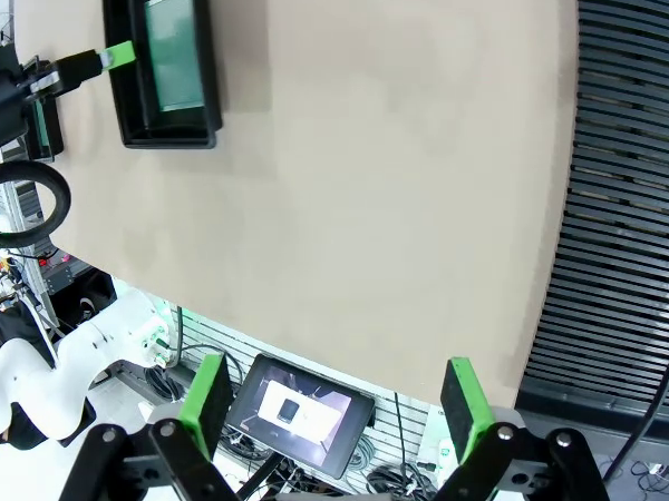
Which is closer: point column 319, row 64, point column 17, row 212?
Point column 319, row 64
Does the camera see point column 114, row 71 at a greater distance than point column 653, row 333? Write 1 for yes and 0 for no.
1
Where along the depth axis is point column 287, row 264, counting from the camera (cm)?
Approximately 40.9 centimetres
Give me the depth of point column 362, row 2. I need it in cm.
Approximately 26.2 centimetres
what is distance of point column 423, row 109 to the camera
I need it in cm.
Approximately 27.8 centimetres
How far is point column 319, row 64 located from point column 114, row 71 (cm)?
Approximately 22.2 centimetres
